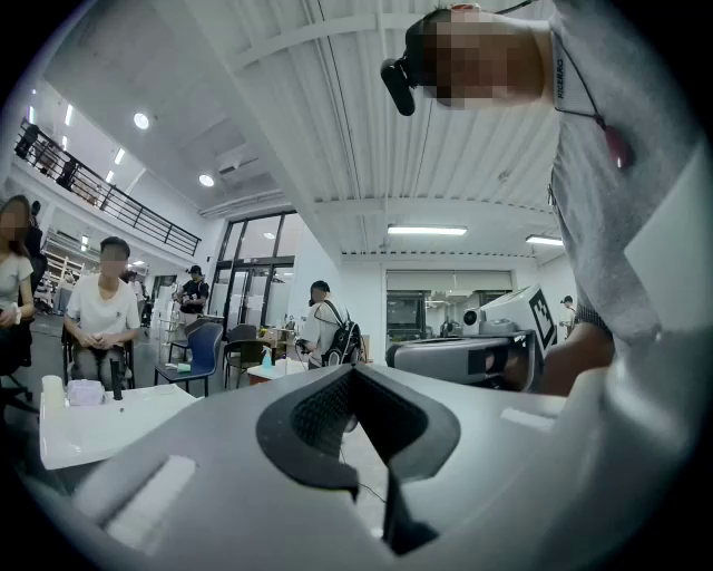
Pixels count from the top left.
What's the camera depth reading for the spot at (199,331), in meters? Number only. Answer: 1.22
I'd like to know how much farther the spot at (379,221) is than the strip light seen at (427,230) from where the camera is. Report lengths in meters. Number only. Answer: 0.47
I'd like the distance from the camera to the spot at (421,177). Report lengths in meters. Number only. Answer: 1.82
